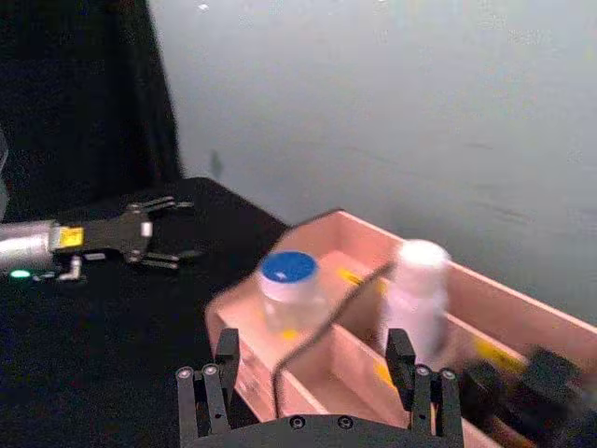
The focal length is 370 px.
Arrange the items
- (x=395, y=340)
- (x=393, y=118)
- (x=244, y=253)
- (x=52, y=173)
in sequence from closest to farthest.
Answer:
1. (x=395, y=340)
2. (x=393, y=118)
3. (x=244, y=253)
4. (x=52, y=173)

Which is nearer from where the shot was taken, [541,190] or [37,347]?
[541,190]

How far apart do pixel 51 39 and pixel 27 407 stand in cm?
74.7

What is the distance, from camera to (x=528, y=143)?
329mm

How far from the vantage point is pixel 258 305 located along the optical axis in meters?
0.372

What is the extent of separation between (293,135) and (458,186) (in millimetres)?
291

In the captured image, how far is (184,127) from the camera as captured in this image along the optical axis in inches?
37.59

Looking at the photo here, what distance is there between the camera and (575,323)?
0.264 m

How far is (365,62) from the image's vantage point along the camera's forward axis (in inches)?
17.29

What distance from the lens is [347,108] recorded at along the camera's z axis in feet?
1.603

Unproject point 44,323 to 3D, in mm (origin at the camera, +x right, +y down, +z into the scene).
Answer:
(-333, 131, 481)

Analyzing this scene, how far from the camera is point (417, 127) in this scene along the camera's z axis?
16.31 inches

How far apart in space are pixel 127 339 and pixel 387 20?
1.572ft

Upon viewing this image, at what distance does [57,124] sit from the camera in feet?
2.718

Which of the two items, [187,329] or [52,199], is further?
[52,199]

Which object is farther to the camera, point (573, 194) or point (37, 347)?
point (37, 347)

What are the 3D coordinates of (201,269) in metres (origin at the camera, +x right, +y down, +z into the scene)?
(-0.150, 0.071, 0.579)

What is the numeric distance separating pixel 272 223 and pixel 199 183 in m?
0.287

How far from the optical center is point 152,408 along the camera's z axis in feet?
1.201

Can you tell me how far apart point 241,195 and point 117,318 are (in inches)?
15.98

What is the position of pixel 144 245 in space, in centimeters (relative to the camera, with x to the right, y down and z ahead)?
(-16.6, 2.4, 39.9)

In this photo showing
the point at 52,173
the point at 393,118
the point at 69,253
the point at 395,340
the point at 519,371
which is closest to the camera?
the point at 395,340

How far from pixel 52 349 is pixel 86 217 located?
40.1cm
